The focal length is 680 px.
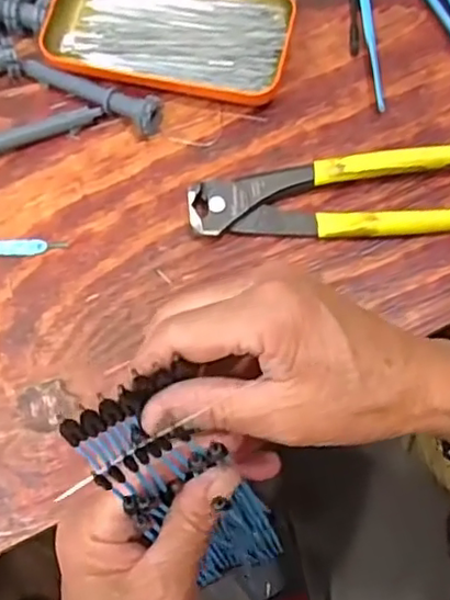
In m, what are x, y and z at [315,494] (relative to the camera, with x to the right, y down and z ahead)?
(0.078, 0.167, 0.572)

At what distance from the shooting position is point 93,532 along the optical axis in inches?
11.55

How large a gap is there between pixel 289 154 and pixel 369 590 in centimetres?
35.7

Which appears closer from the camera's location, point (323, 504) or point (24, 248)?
point (24, 248)

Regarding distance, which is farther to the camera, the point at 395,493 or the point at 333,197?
the point at 395,493

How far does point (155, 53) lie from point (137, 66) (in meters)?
0.016

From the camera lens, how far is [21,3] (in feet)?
1.390

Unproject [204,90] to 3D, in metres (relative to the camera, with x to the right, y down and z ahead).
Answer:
(-0.012, -0.127, 0.416)

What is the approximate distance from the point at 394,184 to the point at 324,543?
323 millimetres

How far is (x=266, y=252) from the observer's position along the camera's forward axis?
38.6cm

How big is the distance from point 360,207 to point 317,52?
109 mm

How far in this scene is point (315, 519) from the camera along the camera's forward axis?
1.872 feet

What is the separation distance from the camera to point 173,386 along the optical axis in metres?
0.282

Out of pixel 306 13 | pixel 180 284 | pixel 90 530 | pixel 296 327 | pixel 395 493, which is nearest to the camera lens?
pixel 296 327

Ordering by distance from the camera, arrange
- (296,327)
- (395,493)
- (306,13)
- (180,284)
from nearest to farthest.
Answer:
1. (296,327)
2. (180,284)
3. (306,13)
4. (395,493)

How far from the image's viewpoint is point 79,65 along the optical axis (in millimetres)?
416

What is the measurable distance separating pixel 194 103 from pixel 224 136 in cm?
2.9

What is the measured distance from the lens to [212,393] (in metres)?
0.280

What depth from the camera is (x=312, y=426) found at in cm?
27.0

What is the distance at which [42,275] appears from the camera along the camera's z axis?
39.0 centimetres

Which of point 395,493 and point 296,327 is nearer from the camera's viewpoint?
point 296,327

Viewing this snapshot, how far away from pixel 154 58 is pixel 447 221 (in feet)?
0.670

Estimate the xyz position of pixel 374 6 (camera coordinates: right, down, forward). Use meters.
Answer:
(0.095, -0.185, 0.431)
